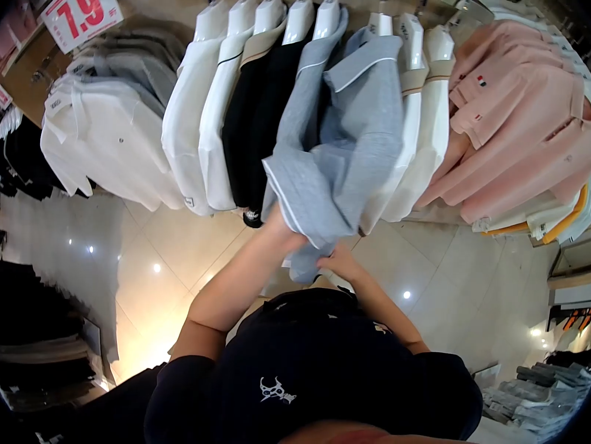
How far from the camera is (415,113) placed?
0.282 m

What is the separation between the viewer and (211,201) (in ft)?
1.561

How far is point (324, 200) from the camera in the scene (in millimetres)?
251

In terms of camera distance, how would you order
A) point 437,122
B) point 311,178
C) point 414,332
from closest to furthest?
1. point 311,178
2. point 437,122
3. point 414,332

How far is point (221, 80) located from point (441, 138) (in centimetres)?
34.9

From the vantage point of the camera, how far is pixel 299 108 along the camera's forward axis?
0.917 feet

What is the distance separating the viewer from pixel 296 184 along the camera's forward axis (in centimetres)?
25.0

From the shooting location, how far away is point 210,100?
0.939 feet

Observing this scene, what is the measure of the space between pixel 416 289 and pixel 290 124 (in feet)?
4.847

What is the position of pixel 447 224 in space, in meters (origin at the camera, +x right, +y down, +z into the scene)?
(1.094, 0.037, 1.367)

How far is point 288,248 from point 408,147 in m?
0.238

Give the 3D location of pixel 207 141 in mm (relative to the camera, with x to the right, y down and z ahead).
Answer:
(-136, -124, 318)

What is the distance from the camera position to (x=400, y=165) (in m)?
0.331

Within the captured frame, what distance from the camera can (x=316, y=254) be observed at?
447mm

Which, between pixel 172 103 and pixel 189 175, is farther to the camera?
pixel 189 175

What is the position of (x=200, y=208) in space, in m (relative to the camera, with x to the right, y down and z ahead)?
(-0.225, -0.031, 0.503)

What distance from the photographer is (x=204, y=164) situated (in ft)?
1.186

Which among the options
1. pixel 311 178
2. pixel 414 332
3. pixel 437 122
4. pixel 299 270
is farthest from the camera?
pixel 299 270

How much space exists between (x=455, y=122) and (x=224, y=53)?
44.7cm

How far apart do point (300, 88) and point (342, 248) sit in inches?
11.29

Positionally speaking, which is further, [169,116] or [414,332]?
[414,332]

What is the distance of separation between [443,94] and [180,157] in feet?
1.492

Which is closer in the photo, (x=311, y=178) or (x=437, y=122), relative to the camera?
(x=311, y=178)
